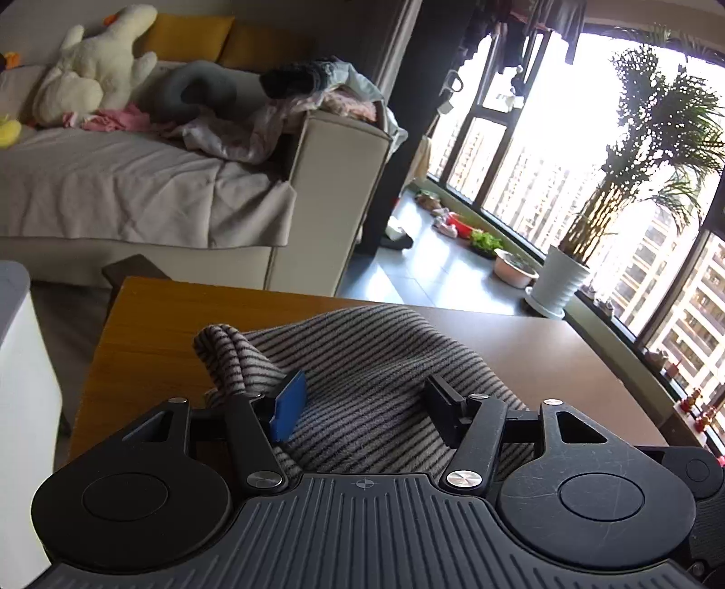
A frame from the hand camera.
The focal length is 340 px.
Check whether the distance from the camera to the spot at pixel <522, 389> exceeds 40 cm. no
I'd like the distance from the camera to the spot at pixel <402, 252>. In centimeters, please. 198.5 cm from the camera.
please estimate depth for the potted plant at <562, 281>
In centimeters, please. The depth is 177.4 cm.
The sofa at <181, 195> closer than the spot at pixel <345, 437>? no
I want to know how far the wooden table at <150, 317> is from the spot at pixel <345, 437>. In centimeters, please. Close to 18.1 cm.
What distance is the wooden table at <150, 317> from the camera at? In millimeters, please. Approximately 215 mm.
